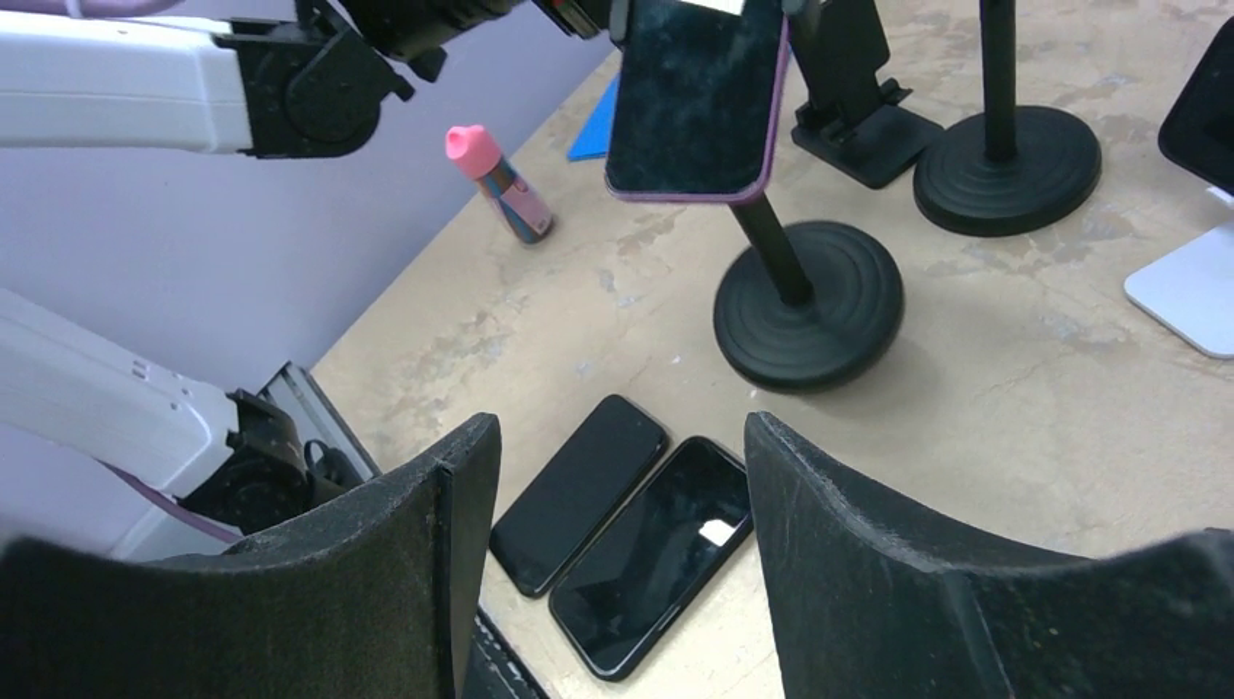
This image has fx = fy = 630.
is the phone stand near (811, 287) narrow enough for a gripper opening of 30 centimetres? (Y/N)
Y
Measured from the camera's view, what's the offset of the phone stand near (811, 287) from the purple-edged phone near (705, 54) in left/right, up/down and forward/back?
7.3 centimetres right, then 8.0 centimetres down, then 11.0 centimetres forward
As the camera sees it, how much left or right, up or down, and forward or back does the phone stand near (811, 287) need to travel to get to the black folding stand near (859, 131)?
8.4 centimetres right, then 14.5 centimetres up, then 15.3 centimetres forward
